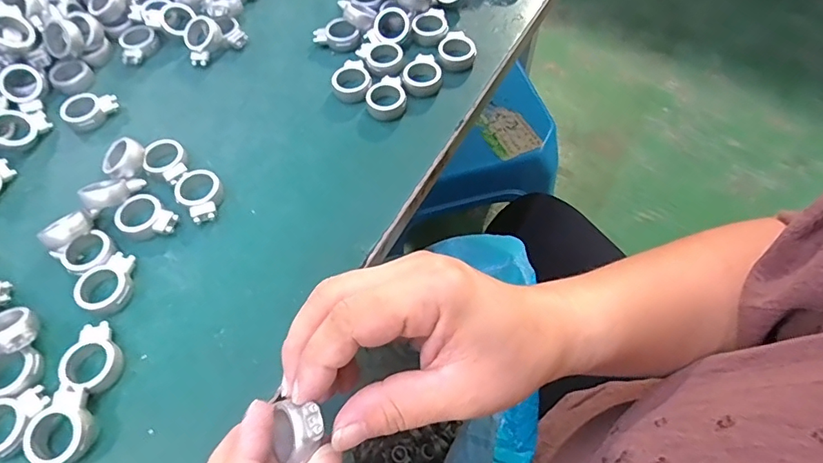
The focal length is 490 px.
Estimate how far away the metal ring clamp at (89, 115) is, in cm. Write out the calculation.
Edge pixels: (60, 118), (117, 98)
Physical size: about 4.0 cm
Size in the image = sqrt((117 - 60)^2 + (118 - 98)^2) = 60 px
Distance from the camera = focal length * physical size / size in the image = 490 * 4.0 / 60 = 32.7 cm
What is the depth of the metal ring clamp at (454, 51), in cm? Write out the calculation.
Edge pixels: (457, 31), (457, 72)
Physical size: about 2.9 cm
Size in the image = 72 - 31 = 41 px
Distance from the camera = focal length * physical size / size in the image = 490 * 2.9 / 41 = 34.7 cm
